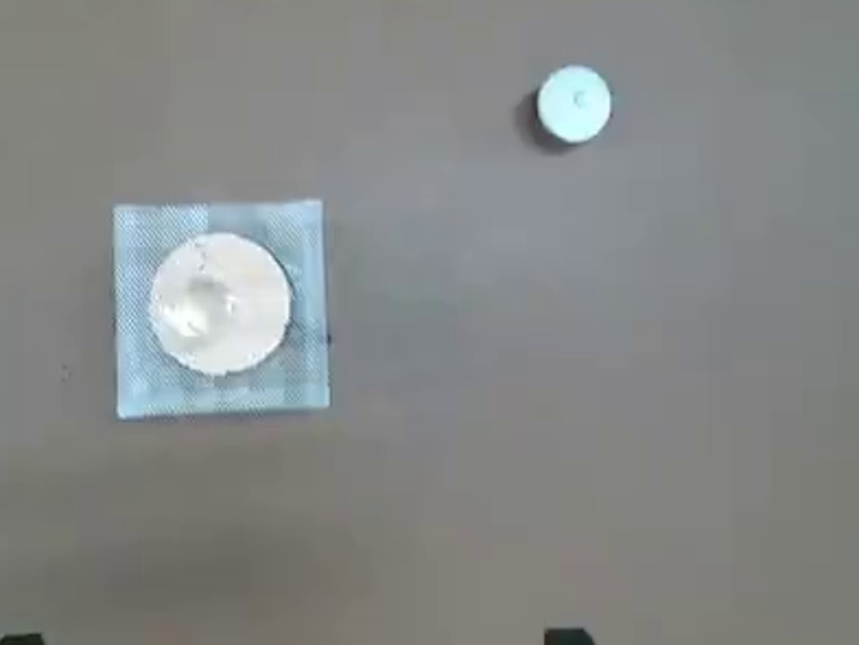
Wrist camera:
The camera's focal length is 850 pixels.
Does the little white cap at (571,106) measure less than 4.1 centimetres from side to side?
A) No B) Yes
A
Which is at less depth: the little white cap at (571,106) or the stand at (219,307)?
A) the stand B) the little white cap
A
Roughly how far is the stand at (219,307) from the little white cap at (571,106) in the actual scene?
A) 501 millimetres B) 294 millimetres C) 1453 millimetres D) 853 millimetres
B
